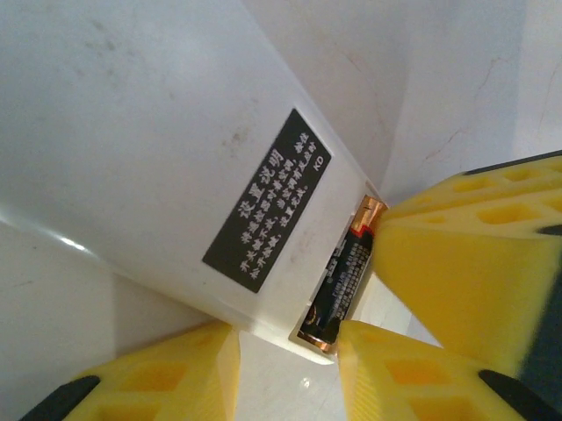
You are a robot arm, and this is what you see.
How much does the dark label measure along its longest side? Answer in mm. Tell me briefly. Estimated 37 millimeters.
